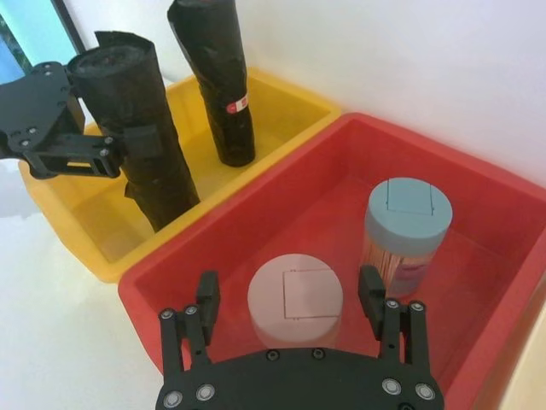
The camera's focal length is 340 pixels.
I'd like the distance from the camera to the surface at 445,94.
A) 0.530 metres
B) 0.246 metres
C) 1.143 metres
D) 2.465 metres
B

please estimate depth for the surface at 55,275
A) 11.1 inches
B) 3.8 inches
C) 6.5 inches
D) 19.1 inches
A

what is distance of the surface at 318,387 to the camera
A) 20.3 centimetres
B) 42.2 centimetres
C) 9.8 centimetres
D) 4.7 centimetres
C

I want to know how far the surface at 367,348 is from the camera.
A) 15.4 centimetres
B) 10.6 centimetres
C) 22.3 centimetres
C

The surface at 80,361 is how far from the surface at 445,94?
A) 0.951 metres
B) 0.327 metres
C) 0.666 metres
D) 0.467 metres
B

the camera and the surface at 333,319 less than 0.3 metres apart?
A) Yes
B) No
A

